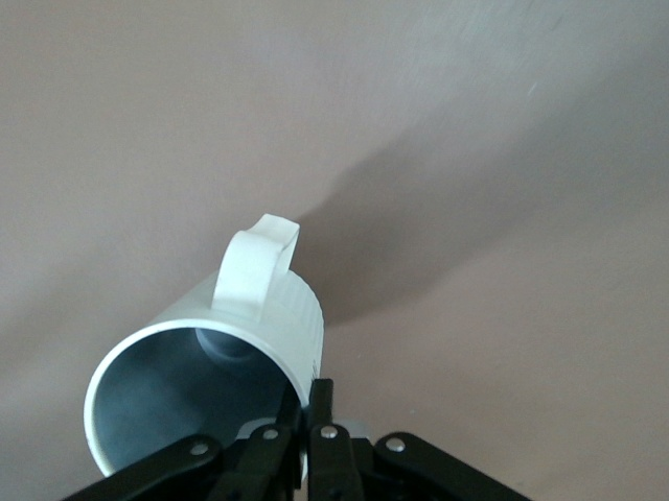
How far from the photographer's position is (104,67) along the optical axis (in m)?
0.253

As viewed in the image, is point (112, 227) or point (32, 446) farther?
point (32, 446)

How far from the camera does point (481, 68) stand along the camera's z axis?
0.237 meters

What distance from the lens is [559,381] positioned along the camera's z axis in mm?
281

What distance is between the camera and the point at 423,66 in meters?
0.239

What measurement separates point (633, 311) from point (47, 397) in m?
0.434

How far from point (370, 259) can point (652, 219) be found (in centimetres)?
17.8

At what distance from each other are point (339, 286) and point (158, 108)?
0.165 meters

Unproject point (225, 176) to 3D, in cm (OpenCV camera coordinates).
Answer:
(-7.3, -4.9, 26.5)

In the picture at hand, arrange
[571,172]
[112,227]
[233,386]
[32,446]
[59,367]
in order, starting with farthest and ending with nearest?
[32,446], [59,367], [112,227], [571,172], [233,386]

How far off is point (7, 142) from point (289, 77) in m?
0.195

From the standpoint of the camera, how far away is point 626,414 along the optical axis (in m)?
0.283

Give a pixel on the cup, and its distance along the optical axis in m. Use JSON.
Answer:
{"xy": [275, 313], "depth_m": 0.164}

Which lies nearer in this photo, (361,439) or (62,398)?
(361,439)

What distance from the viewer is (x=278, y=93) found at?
250 mm

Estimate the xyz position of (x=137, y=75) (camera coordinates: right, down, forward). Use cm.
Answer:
(-12.6, -11.2, 25.3)

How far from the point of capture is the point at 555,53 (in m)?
0.232

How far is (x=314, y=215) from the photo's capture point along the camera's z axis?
26.6 cm
